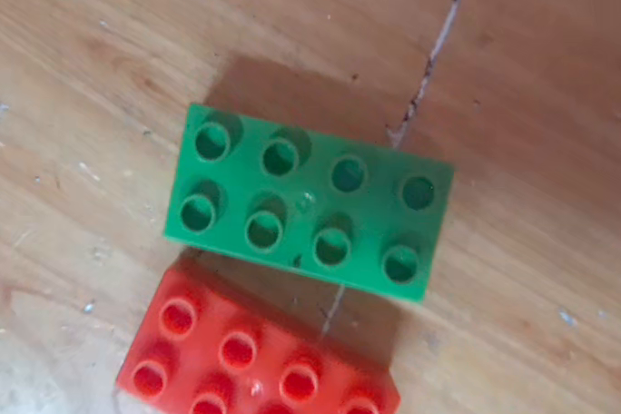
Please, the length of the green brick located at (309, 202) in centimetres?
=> 6.4 cm, roughly.
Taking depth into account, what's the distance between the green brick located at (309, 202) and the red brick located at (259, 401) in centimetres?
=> About 4.8 cm, straight-line.
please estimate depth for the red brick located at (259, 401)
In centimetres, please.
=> The red brick located at (259, 401) sits about 15.1 cm away.
